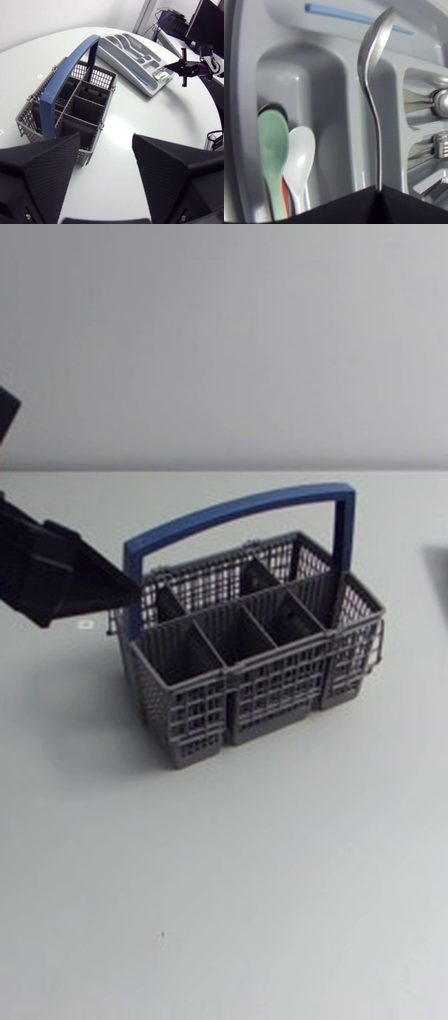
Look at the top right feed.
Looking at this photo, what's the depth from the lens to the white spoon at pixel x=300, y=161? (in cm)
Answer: About 15.1 cm.
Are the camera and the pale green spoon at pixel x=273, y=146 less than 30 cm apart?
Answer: Yes.
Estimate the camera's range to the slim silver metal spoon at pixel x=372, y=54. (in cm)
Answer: About 10.0 cm.
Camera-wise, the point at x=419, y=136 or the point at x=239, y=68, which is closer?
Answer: The point at x=239, y=68.
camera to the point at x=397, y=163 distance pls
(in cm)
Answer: About 17.2 cm.
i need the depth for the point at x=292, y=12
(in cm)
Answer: About 16.0 cm.
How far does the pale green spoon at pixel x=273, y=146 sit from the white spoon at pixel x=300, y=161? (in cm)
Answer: About 2.4 cm.
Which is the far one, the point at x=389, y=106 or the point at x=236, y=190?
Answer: The point at x=389, y=106.
